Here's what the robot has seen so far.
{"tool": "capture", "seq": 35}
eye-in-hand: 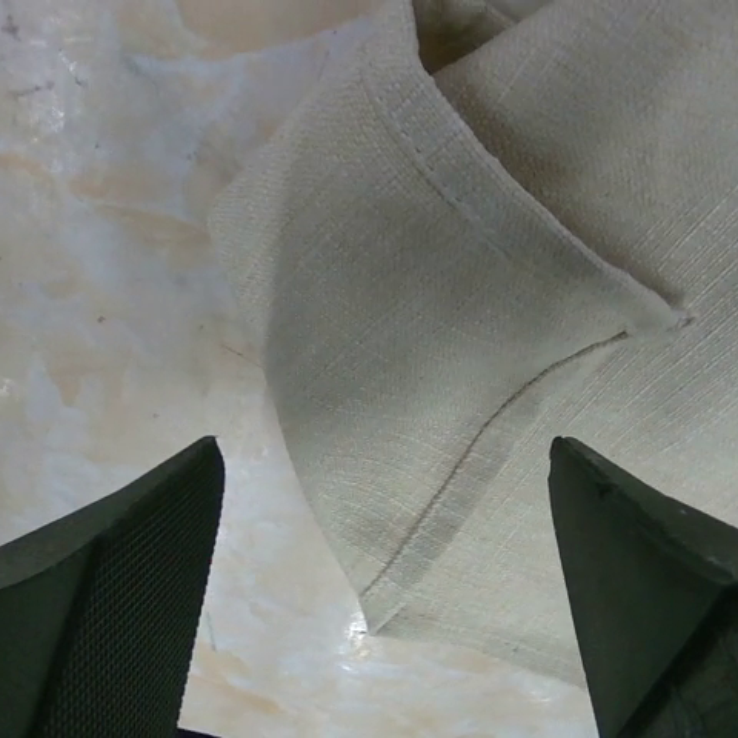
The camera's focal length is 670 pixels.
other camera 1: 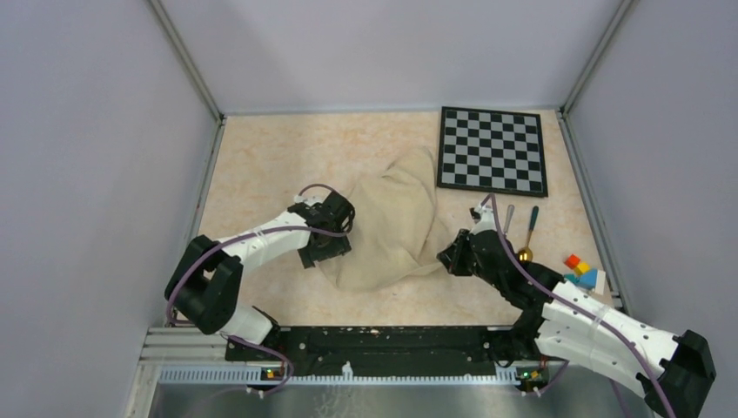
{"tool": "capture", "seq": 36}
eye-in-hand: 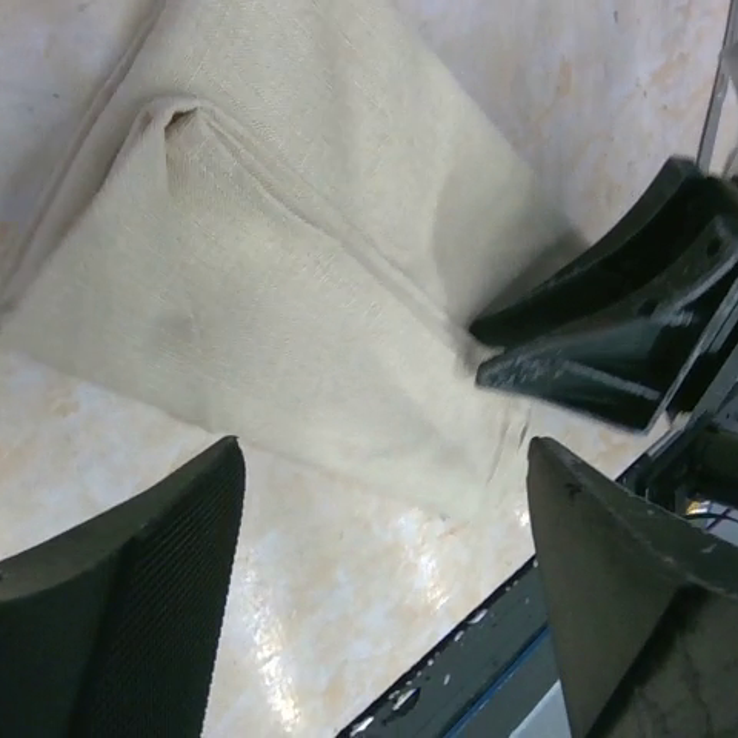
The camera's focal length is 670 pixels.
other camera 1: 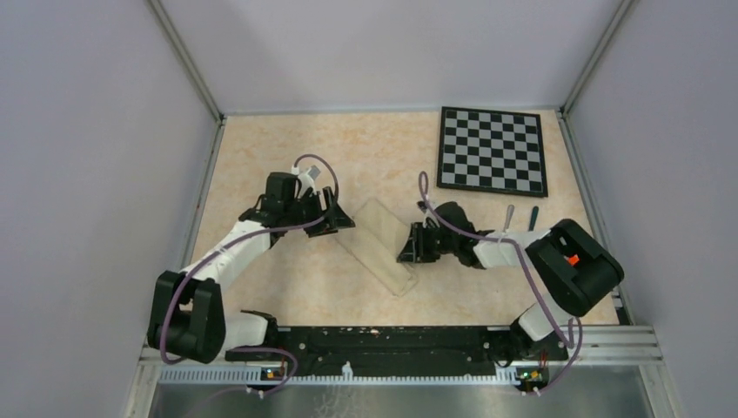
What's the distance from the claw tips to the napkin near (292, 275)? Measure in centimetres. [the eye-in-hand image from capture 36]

roughly 11.8 centimeters

